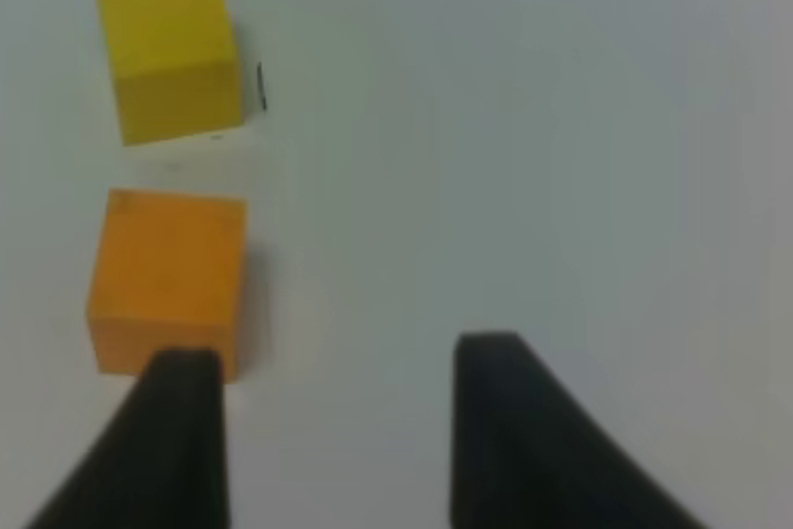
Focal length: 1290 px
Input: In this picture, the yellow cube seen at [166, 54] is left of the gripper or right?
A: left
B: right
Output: A
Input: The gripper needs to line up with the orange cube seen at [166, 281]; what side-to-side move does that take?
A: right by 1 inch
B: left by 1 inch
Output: B
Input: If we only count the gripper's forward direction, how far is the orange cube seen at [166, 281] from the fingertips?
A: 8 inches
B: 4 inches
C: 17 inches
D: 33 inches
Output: A
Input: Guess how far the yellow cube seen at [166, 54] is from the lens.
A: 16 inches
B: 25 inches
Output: A
